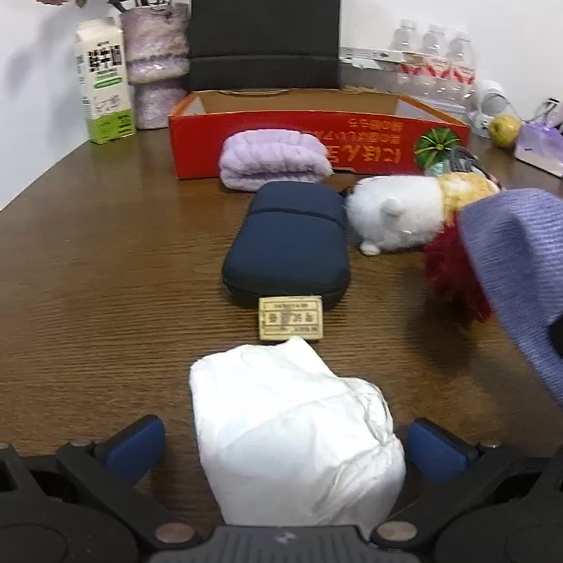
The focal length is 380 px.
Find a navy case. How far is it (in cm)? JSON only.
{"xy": [288, 243], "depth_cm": 21.6}
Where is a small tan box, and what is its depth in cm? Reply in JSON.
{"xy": [290, 318], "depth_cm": 18.6}
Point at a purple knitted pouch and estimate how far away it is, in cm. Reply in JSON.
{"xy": [539, 274], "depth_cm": 10.6}
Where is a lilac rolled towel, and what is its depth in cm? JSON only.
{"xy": [274, 159], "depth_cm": 31.3}
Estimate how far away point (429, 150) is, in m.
0.37
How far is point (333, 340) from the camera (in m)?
0.20
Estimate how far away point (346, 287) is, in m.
0.21
